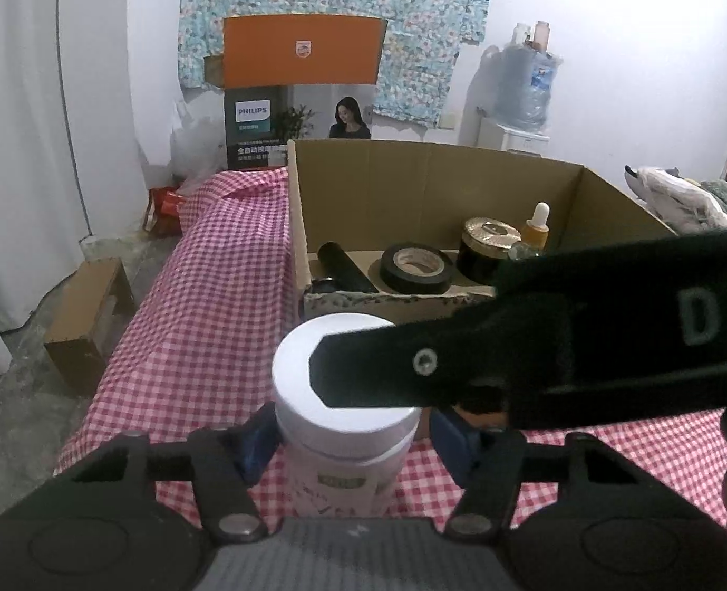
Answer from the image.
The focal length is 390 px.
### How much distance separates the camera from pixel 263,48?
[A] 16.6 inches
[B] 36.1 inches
[B]

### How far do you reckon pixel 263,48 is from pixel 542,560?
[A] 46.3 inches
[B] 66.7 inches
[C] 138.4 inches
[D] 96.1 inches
[A]

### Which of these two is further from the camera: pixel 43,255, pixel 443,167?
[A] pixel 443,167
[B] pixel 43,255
[B]

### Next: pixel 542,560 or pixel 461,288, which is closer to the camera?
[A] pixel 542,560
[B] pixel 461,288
[A]

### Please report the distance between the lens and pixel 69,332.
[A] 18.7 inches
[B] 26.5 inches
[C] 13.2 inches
[B]

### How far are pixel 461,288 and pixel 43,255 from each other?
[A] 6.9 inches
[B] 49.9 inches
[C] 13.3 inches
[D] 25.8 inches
[B]

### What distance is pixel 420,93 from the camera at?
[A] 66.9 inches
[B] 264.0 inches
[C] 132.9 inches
[A]

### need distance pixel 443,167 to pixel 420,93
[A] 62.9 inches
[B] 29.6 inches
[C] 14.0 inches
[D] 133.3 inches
[A]

